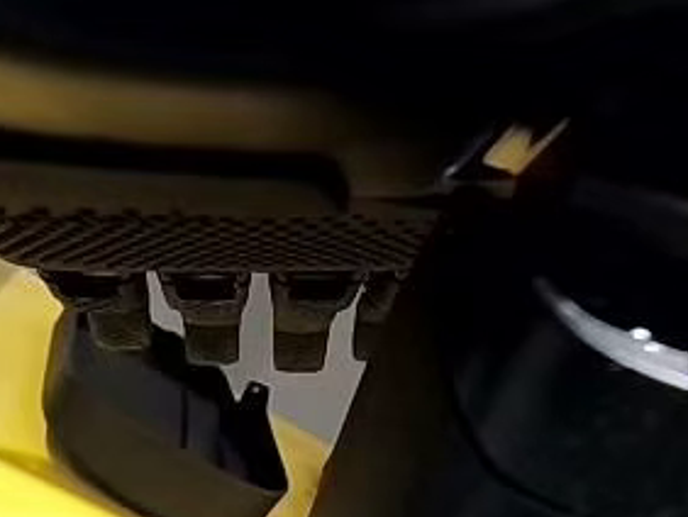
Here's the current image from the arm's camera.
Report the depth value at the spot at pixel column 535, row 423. around 2.5in
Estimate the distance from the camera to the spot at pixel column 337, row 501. around 3.0in
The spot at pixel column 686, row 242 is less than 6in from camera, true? yes
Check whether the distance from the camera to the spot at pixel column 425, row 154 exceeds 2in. yes
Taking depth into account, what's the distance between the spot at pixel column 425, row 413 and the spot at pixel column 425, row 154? around 0.9in
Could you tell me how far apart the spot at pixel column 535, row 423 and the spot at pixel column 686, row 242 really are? around 0.7in
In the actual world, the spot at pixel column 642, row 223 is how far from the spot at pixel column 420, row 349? around 0.8in
